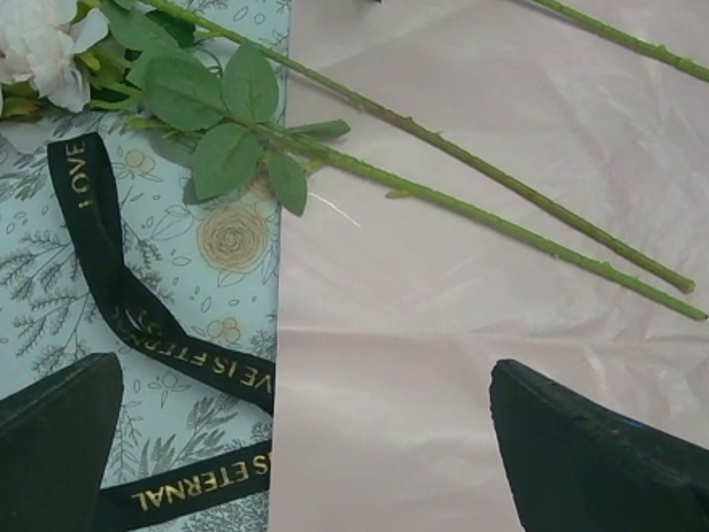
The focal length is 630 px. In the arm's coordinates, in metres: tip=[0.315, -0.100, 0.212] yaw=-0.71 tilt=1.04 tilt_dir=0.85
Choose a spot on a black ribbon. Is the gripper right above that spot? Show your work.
Black ribbon: pixel (137, 316)
Spot straight below the gripper: (301, 385)
Gap right in the picture ~ -0.087 m
Gap up in the picture ~ 0.035 m
Picture right, in the arm's axes = (cos(yaw), sin(yaw)) = (cos(-0.71), sin(-0.71)) = (0.758, -0.652)
Picture up, in the arm's axes = (-sin(yaw), cos(yaw)) = (0.652, 0.758)
Move = gap right * picture right + gap up * picture up = -0.087 * (0.758, -0.652) + 0.035 * (0.652, 0.758) = (-0.043, 0.083) m
Goal = tip + move = (0.315, -0.100) + (-0.043, 0.083) = (0.272, -0.017) m
Length of the move = sqrt((-0.043)**2 + 0.083**2) = 0.093 m
Lined up (within 0.02 m)? 0.093 >= 0.02, so no
